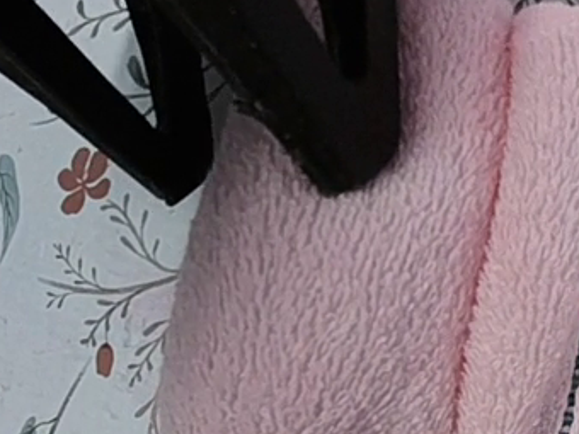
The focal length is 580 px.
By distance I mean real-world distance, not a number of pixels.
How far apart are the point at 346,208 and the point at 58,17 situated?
127 mm

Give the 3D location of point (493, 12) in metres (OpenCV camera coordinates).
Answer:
(0.036, -0.035, 0.093)

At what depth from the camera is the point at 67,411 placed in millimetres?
137

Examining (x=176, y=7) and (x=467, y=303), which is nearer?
(x=176, y=7)

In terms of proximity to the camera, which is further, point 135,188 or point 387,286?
point 135,188

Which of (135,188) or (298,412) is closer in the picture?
(298,412)

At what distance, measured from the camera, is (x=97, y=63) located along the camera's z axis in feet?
0.509

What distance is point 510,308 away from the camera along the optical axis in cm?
9.0

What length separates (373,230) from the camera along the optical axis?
0.085 metres

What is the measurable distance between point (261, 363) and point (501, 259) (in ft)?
0.139

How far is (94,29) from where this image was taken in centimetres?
15.8

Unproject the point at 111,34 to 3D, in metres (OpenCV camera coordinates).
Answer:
(-0.051, -0.052, 0.156)

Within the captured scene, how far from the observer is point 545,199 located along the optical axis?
91 mm

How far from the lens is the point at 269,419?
82mm

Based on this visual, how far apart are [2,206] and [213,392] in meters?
0.106

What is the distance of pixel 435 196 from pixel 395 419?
3.5 centimetres

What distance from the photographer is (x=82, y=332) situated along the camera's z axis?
140 mm

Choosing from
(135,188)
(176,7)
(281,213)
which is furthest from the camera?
(135,188)

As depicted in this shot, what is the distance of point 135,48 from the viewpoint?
6.00 inches

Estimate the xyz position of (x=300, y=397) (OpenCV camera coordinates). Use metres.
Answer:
(0.002, 0.026, 0.082)

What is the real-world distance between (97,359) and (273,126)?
8.9 centimetres

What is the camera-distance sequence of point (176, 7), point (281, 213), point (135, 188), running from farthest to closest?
1. point (135, 188)
2. point (281, 213)
3. point (176, 7)

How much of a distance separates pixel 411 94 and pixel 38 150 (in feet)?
0.369
